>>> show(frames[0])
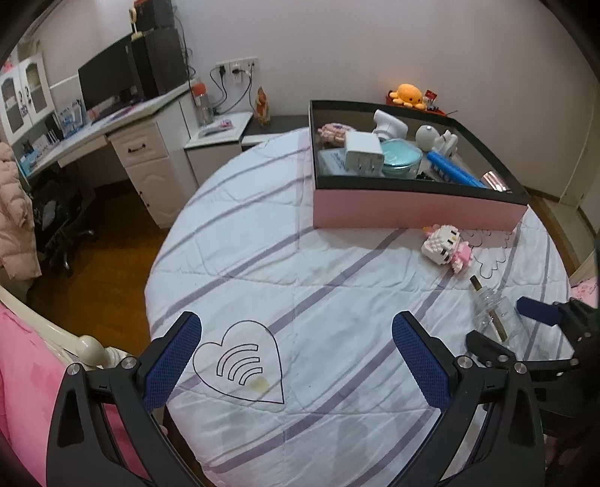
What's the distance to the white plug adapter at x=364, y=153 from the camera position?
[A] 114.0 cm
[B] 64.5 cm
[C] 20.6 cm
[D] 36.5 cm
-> C
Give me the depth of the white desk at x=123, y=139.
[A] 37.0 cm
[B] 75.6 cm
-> B
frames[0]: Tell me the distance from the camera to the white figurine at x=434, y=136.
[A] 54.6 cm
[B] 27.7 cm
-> B
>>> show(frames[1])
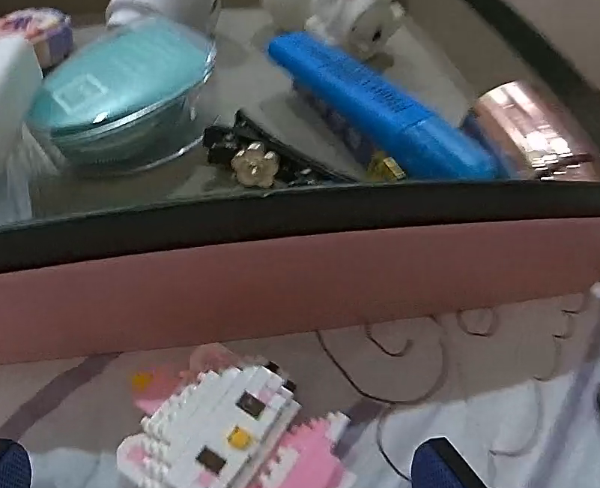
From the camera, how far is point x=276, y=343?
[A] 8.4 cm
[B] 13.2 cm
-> B
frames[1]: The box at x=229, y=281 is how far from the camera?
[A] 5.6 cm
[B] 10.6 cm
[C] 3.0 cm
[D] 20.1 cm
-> B
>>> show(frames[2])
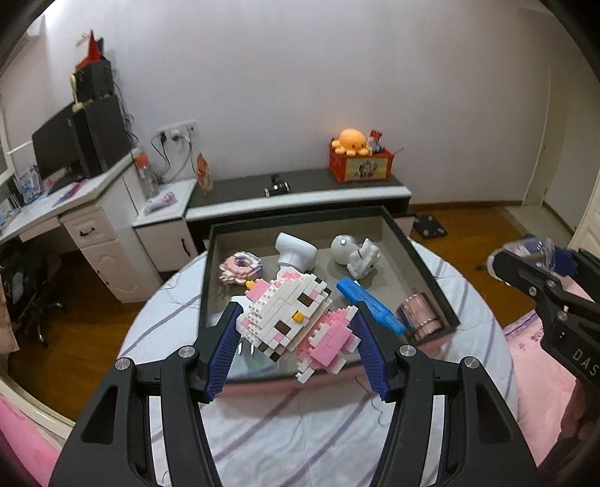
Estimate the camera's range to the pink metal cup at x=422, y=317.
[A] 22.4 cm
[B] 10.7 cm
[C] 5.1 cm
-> A
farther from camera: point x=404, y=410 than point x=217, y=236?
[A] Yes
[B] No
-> B
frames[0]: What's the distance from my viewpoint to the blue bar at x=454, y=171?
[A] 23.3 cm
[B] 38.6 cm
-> A
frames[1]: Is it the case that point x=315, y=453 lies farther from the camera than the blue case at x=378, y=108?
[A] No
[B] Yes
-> A
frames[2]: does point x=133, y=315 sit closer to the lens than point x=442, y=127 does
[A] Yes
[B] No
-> A
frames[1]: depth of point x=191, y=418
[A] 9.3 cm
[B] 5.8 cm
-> A
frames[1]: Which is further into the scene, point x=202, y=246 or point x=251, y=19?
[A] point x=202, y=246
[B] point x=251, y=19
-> B
